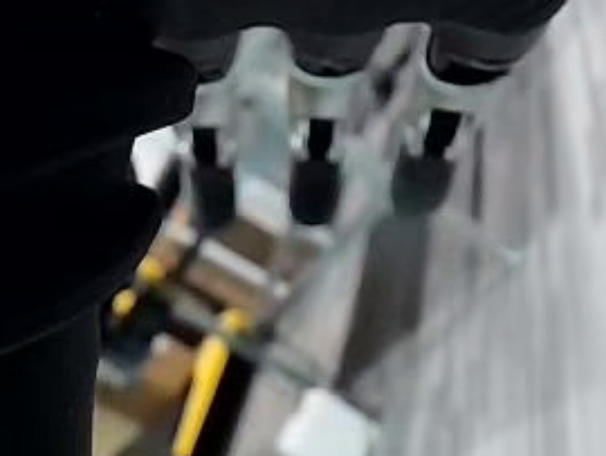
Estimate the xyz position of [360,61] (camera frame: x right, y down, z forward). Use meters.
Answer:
(0.010, -0.029, 0.126)

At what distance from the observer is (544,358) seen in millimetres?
1046

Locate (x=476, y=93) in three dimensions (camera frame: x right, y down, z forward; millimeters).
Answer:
(32, -24, 135)

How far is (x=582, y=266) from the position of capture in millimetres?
1089

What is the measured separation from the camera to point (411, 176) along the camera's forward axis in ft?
0.519

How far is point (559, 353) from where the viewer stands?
102.8 cm

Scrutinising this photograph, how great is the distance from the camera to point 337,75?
0.135 metres

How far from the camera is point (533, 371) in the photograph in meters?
1.048

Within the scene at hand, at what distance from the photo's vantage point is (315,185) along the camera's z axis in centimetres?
16.5

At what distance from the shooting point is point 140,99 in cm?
6.2

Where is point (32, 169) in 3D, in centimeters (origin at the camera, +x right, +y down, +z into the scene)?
(-2.3, -0.5, 5.5)

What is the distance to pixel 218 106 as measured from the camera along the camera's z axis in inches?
5.29
